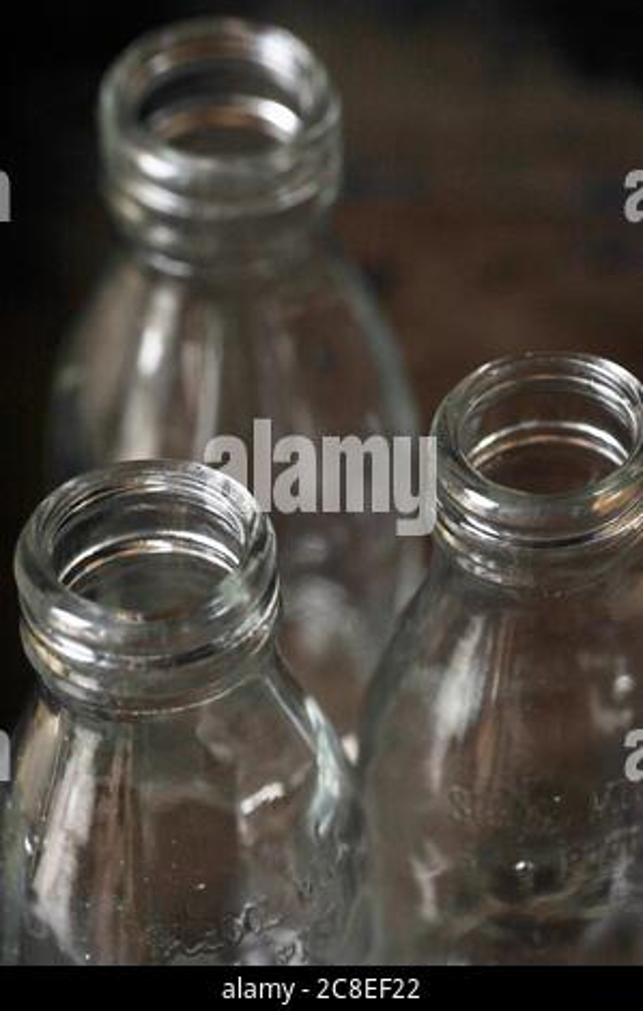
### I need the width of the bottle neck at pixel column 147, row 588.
3.9 centimetres

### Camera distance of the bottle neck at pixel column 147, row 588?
50.4 centimetres

